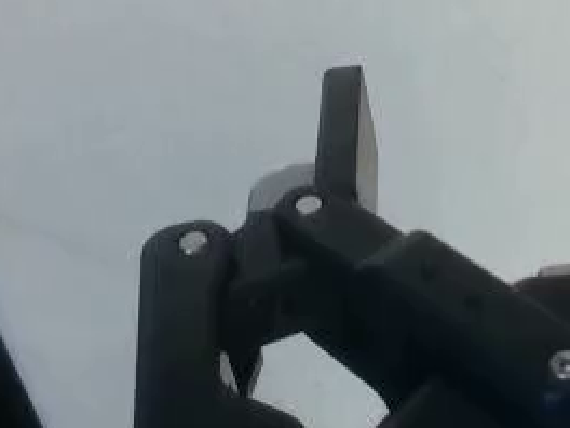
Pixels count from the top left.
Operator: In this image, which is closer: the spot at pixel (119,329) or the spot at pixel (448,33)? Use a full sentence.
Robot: Of the spot at pixel (119,329) and the spot at pixel (448,33), nearest the camera position is the spot at pixel (448,33).
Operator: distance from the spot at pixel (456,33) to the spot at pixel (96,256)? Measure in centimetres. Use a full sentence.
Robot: A string stretched from the spot at pixel (456,33) to the spot at pixel (96,256) would measure 25.6 centimeters.
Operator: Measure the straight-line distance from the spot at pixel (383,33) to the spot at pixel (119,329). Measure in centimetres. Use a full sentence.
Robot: From the spot at pixel (383,33) to the spot at pixel (119,329) it is 27.2 centimeters.
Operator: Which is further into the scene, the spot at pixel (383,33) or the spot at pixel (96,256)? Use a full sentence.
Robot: Comparing how far the spot at pixel (383,33) and the spot at pixel (96,256) are from the camera, the farther is the spot at pixel (96,256).
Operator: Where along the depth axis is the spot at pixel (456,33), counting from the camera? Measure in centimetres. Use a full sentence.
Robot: In this image, the depth of the spot at pixel (456,33) is roughly 63.2 centimeters.
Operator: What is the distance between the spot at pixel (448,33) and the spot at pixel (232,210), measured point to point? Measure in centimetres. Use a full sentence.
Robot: As the crow flies, the spot at pixel (448,33) to the spot at pixel (232,210) is 16.7 centimeters.
